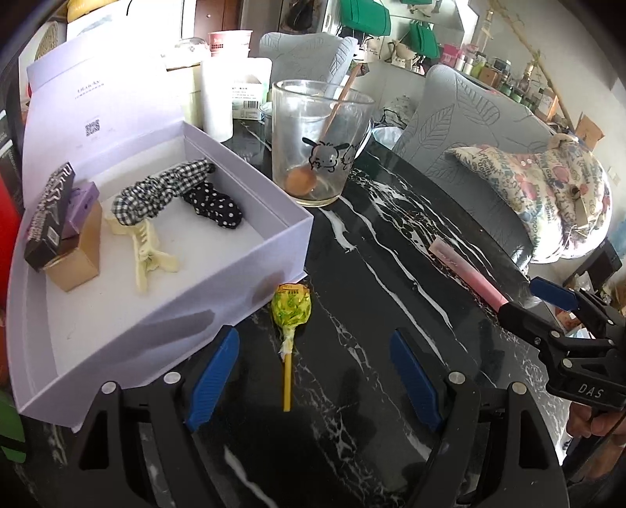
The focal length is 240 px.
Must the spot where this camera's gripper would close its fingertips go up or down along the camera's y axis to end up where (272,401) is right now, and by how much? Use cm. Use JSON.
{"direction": "down", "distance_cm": 4.5}

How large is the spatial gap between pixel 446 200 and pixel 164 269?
1.114ft

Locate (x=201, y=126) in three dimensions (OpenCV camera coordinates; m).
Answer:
(-0.172, -0.215, 0.301)

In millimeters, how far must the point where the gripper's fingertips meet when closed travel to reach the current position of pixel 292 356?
28

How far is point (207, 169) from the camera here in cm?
18.7

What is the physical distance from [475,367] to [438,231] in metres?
0.151

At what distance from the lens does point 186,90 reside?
23.6 cm

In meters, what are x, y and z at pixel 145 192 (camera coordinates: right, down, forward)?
(-0.130, -0.056, 0.149)

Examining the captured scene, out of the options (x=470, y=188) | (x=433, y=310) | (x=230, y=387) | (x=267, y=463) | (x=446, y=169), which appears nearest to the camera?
(x=267, y=463)

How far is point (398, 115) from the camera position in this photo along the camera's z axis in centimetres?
156.1

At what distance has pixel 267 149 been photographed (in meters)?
0.296

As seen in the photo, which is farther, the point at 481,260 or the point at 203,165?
the point at 481,260

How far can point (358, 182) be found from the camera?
0.273 meters

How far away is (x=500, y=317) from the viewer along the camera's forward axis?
125 mm

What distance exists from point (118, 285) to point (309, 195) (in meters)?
0.184

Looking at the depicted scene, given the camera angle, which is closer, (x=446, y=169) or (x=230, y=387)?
(x=230, y=387)

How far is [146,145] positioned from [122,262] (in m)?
0.141

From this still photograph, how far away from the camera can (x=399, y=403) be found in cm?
13.0

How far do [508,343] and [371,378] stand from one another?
152 millimetres

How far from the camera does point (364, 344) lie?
0.153 metres

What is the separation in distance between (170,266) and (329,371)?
13.3cm

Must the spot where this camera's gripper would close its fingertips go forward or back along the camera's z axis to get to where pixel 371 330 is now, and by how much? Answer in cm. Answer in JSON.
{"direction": "forward", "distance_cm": 3.0}

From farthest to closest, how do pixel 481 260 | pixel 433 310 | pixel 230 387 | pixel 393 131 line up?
pixel 393 131 > pixel 481 260 > pixel 433 310 > pixel 230 387

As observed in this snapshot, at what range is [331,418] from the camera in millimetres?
121

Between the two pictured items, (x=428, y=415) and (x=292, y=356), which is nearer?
(x=428, y=415)

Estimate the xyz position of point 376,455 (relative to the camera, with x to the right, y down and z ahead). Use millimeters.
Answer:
(39, 115, 108)

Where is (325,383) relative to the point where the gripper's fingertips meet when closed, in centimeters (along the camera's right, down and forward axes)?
(0.9, 3.8, 0.4)
